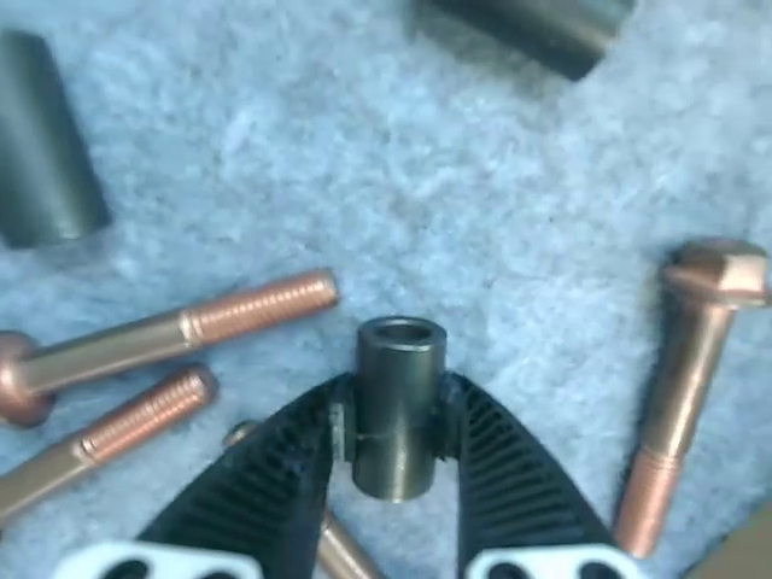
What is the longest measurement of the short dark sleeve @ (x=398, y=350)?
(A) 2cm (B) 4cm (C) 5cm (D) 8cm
(B)
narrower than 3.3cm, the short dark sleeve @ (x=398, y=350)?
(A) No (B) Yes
(B)
